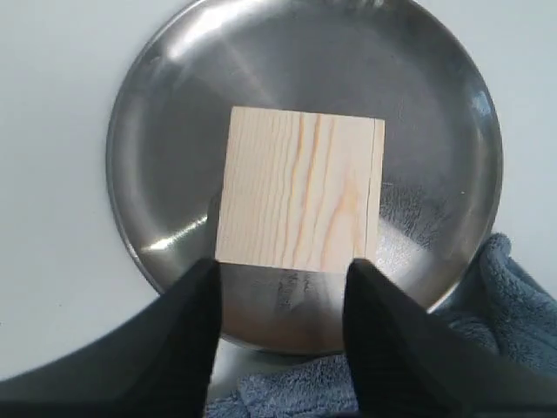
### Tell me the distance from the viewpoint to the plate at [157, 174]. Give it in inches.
Around 11.6 inches.

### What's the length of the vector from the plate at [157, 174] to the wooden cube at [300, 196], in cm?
Somewhere around 12.6 centimetres.

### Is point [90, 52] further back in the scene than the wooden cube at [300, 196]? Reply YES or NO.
YES

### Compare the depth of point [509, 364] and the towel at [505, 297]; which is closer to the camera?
That would be point [509, 364].

